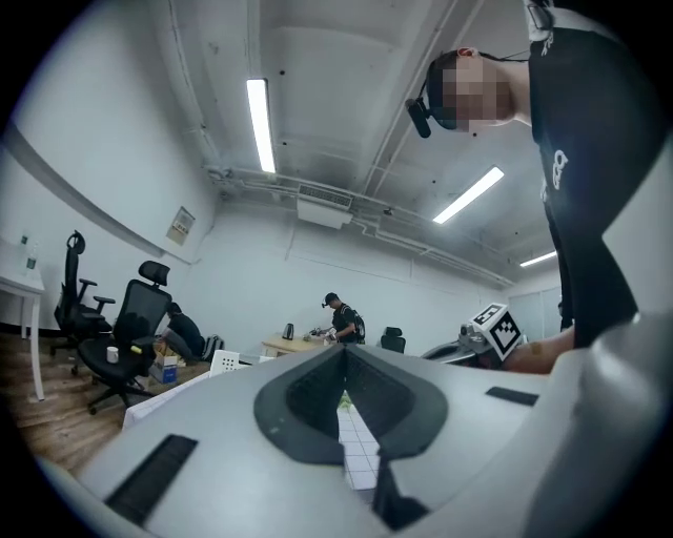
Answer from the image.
Question: Is it pixel (372, 161) or pixel (262, 289) that's closer to the camera? Use a full sentence.
Answer: Of the two, pixel (372, 161) and pixel (262, 289), the one nearest the camera is pixel (372, 161).

Question: From where this photo was taken, how far away is pixel (436, 288), in m? Round it. Use a full sentence.
Answer: The estimated depth of pixel (436, 288) from the camera is 3.4m.

Question: Need the closer of pixel (469, 181) and pixel (435, 325) to the camera. Use a full sentence.
Answer: Depth-wise, of pixel (469, 181) and pixel (435, 325), the nearer is pixel (469, 181).

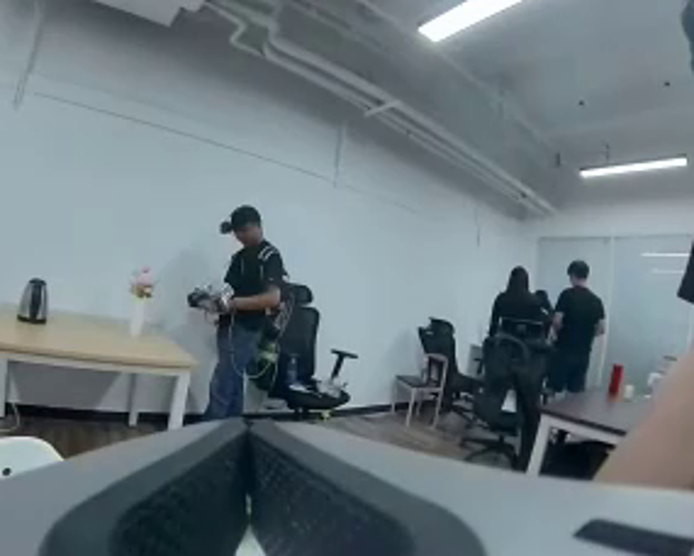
Question: Is it pixel (454, 420) or pixel (488, 457) that's closer to the camera? Use a full sentence.
Answer: Of the two, pixel (454, 420) and pixel (488, 457), the one nearest the camera is pixel (488, 457).

Question: From where this photo was taken, how far away is pixel (1, 152), in m? Round it. Use a full sentence.
Answer: The estimated depth of pixel (1, 152) from the camera is 1.5m.

Question: Need the closer of pixel (381, 10) and pixel (502, 252) to the camera. Use a full sentence.
Answer: Depth-wise, of pixel (381, 10) and pixel (502, 252), the nearer is pixel (381, 10).

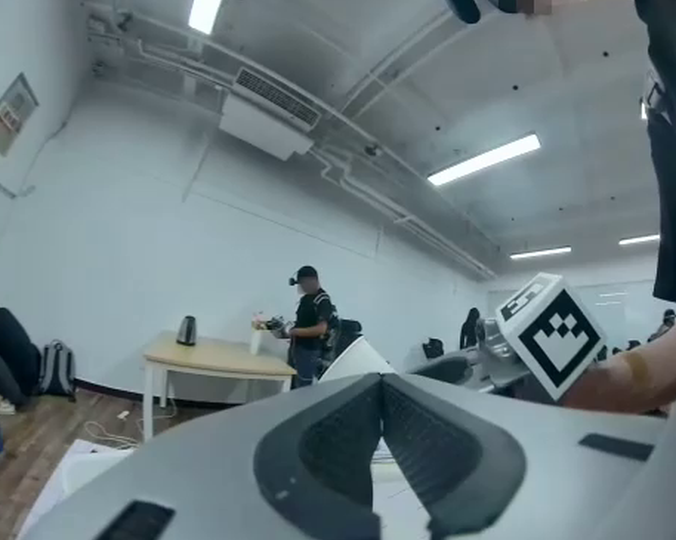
Question: Is it pixel (515, 224) or pixel (445, 102) that's closer to the camera? Use a full sentence.
Answer: Of the two, pixel (515, 224) and pixel (445, 102), the one nearest the camera is pixel (445, 102).

Question: From where this photo was taken, how far away is pixel (222, 139), in m? Round it. Use a full sentence.
Answer: The estimated depth of pixel (222, 139) from the camera is 2.3m.

Question: Need the closer of pixel (453, 141) and pixel (448, 73) to the camera. Use a full sentence.
Answer: Depth-wise, of pixel (453, 141) and pixel (448, 73), the nearer is pixel (448, 73).

